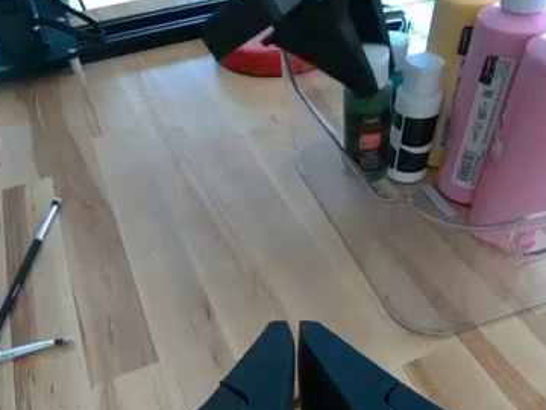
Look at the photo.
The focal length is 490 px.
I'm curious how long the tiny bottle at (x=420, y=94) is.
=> 4.0 inches.
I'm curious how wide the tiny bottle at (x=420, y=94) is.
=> 1.3 inches.
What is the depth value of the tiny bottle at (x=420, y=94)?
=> 14.1 inches.
